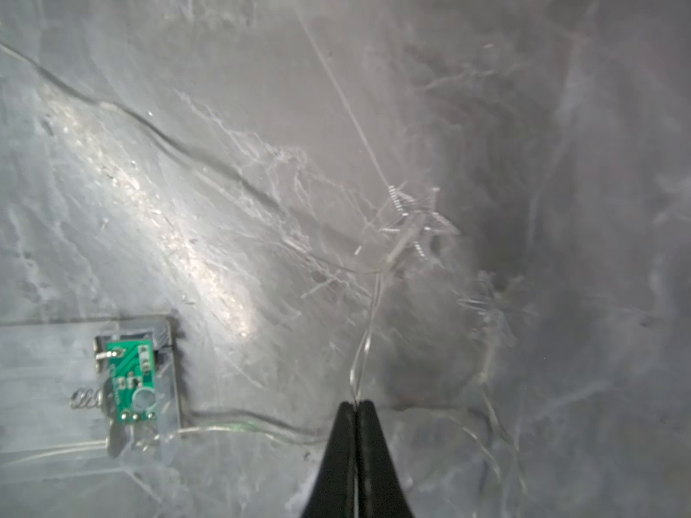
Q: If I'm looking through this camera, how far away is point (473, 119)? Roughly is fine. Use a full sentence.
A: The distance from the camera to point (473, 119) comes out to 12 centimeters.
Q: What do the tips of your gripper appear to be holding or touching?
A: The tips appear to be pinching a thin, clear wire.
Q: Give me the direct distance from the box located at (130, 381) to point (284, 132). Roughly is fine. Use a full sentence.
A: The Euclidean distance from the box located at (130, 381) to point (284, 132) measures 11 centimeters.
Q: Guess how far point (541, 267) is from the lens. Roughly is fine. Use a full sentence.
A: Along the camera's viewing axis, point (541, 267) is 13 centimeters out.
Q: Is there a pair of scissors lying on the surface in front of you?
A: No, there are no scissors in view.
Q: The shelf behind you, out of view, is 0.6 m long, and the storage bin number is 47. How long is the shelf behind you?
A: The shelf behind me is 0.6 m long.
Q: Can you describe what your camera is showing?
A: Dark gripper jaws reach over a scuffed grey surface where thin clear wires, spiky star-like clear ornaments and a clear case with a green circuit board are lying.
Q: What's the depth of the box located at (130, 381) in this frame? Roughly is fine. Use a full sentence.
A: The box located at (130, 381) appears at a camera distance of 11 centimeters.
